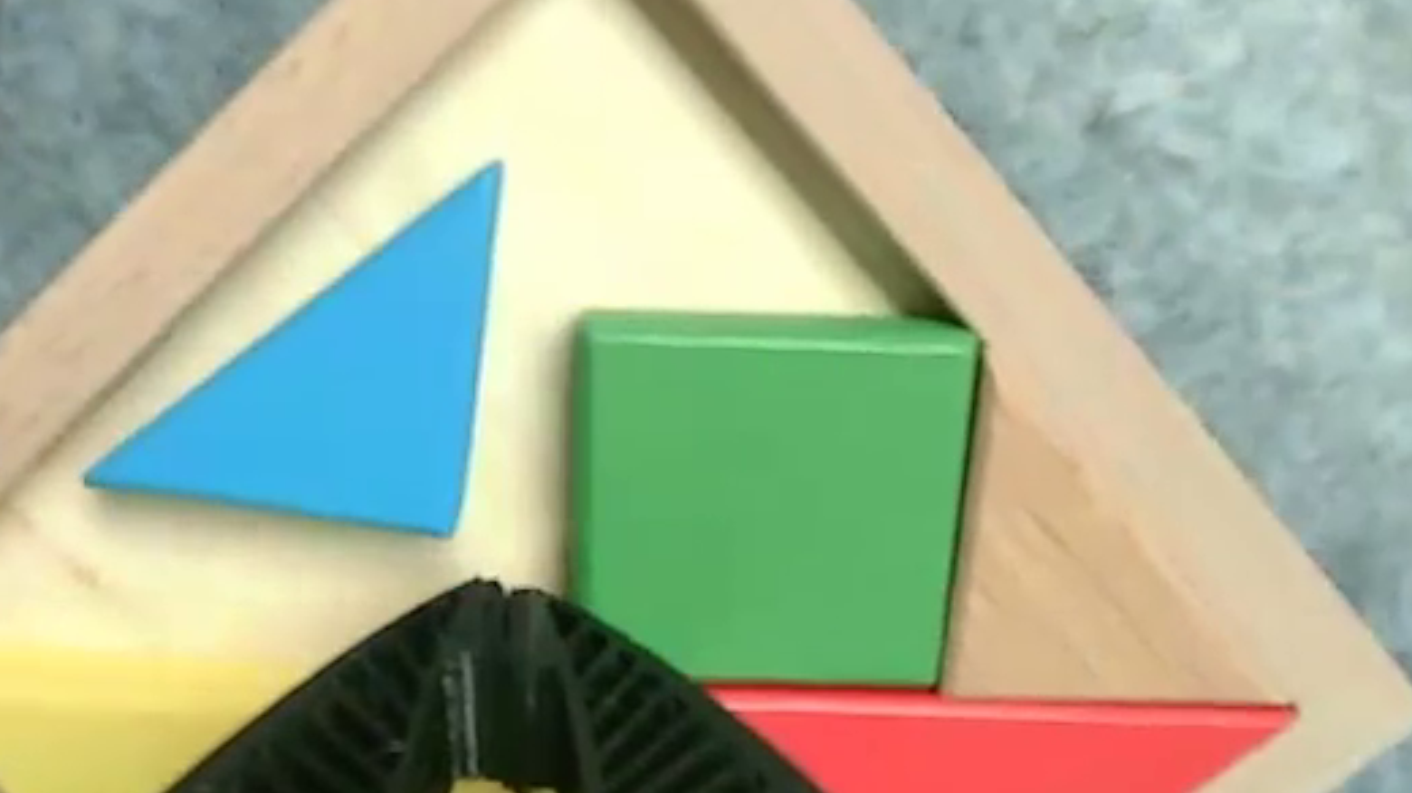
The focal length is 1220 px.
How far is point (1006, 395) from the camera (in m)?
0.11
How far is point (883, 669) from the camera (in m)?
0.12
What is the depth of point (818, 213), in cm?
11.0
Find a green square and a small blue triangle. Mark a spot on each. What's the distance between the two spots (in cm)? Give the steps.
Green square: at (769, 465), depth ~ 11.0 cm
Small blue triangle: at (340, 416), depth ~ 11.1 cm
Gap across the image ~ 3.9 cm
Depth gap = 11.1 - 11.0 = 0.1 cm
Straight-line distance = sqrt(gap across the image**2 + depth gap**2) = sqrt(3.9**2 + 0.1**2) = 3.9 cm
